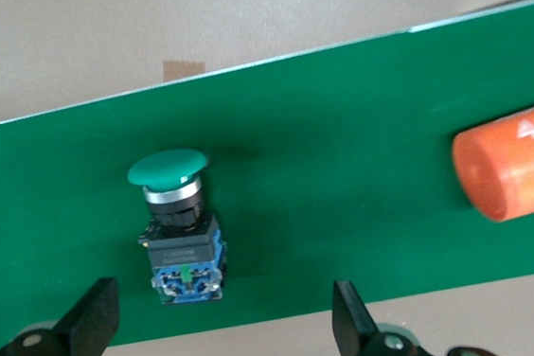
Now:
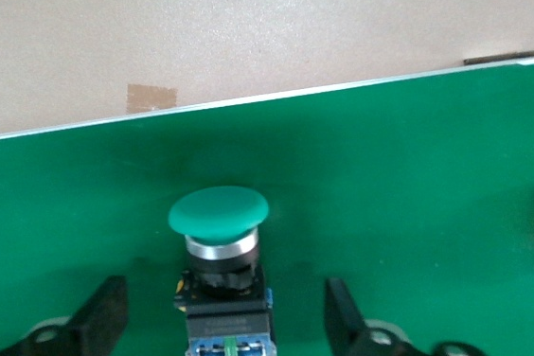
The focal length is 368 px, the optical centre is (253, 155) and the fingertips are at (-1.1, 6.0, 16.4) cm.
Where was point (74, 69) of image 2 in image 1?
[118, 52]
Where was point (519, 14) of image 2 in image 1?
out of view
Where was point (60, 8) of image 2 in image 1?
[102, 0]
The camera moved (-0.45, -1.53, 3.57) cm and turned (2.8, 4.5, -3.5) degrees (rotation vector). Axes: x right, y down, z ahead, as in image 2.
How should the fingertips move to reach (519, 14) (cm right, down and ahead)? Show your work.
Same point in image 1: out of view, so can't triangulate
Depth by eye: about 21.3 cm
Right of the camera: about 15.6 cm
Down from the camera: about -8.3 cm
From the fingertips = (right, down, depth) - fingertips = (15.6, -8.3, 21.3) - (-1.1, 6.0, 16.4) = (16.7, -14.3, 4.9) cm
Between the fingers? no
